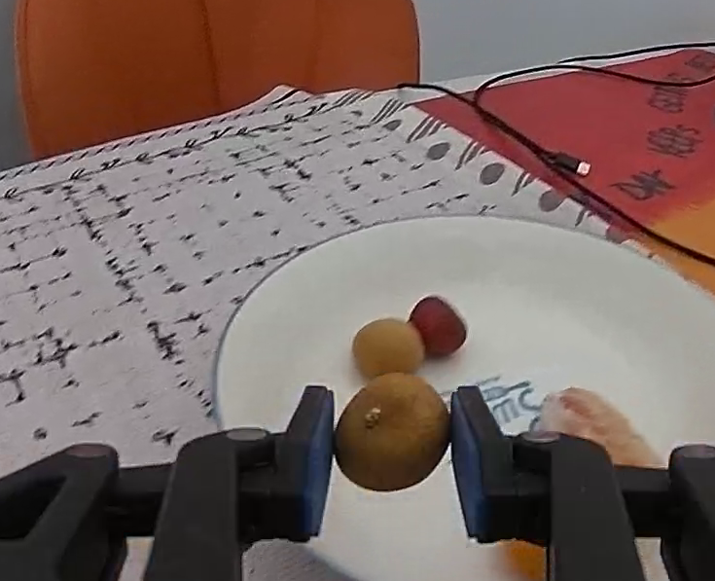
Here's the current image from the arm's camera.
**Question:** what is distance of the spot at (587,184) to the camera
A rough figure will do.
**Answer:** 0.46m

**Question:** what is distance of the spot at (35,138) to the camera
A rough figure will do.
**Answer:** 0.60m

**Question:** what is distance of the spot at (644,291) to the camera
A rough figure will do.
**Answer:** 0.30m

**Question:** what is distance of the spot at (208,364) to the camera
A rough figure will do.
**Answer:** 0.30m

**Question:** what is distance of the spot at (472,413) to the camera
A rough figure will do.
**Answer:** 0.13m

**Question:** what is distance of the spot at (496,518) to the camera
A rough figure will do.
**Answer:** 0.10m

